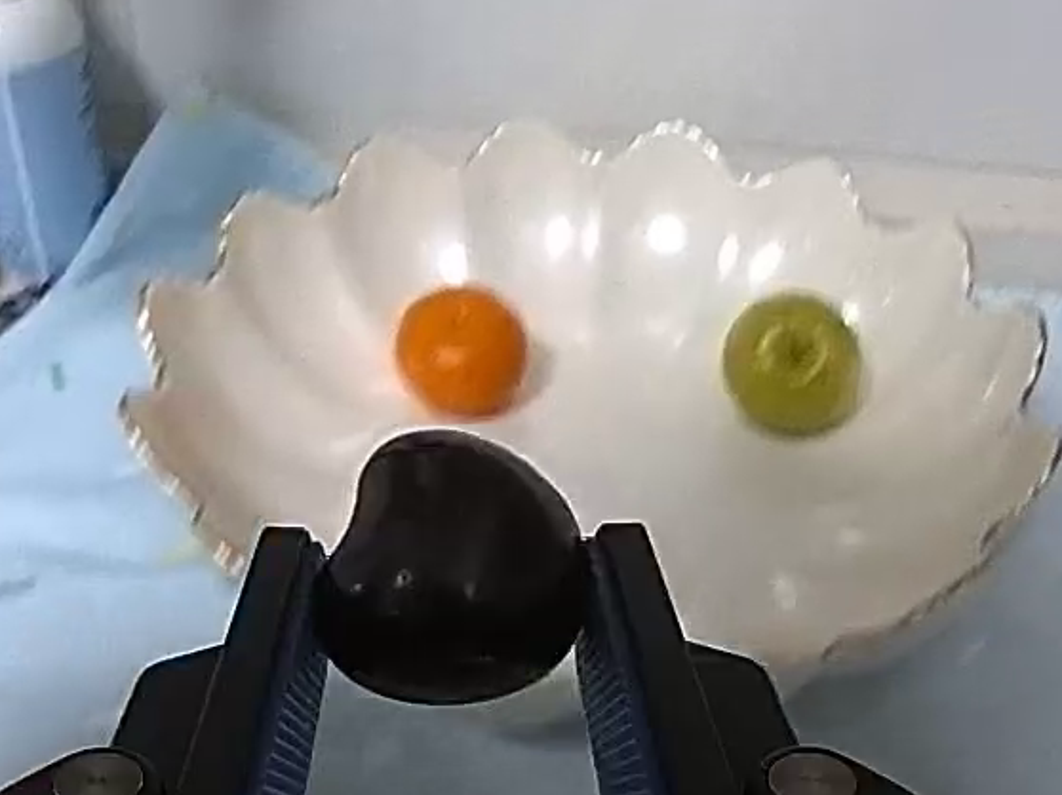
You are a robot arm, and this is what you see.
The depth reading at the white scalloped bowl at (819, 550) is 34.3 centimeters.
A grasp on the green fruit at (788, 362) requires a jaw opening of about 4.7 centimeters.
